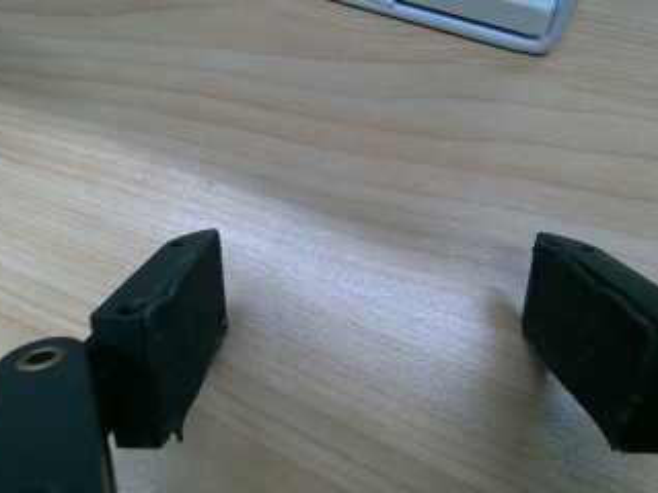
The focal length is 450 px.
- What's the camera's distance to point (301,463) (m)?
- The camera is 0.093 meters from point (301,463).
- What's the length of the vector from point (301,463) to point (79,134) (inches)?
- Approximately 4.4 inches.
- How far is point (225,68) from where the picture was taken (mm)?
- Roughly 146 millimeters.
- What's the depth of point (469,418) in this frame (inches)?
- It's about 3.8 inches away.
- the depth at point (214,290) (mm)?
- 87 millimeters.
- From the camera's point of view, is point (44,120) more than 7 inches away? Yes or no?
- No.
